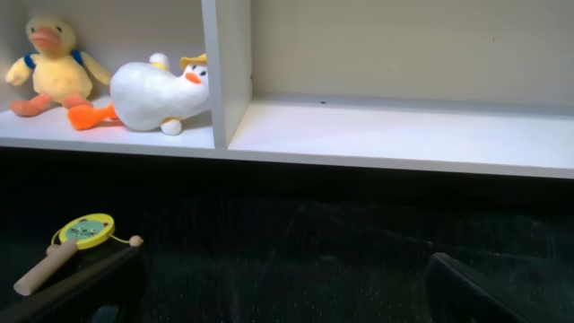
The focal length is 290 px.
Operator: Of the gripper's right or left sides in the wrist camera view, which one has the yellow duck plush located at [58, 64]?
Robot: left
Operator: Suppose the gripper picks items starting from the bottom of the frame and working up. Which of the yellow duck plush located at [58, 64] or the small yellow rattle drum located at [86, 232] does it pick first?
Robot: the small yellow rattle drum
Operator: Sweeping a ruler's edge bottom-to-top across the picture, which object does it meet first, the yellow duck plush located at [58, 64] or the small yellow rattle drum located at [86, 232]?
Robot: the small yellow rattle drum
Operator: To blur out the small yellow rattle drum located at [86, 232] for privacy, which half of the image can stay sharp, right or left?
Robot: right
